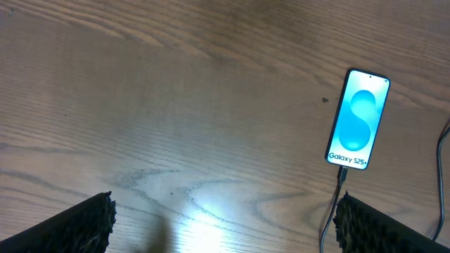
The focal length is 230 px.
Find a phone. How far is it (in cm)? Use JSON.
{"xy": [364, 92], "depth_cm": 37.3}
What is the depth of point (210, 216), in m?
0.377
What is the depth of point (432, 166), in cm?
40.6
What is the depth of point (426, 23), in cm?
38.1
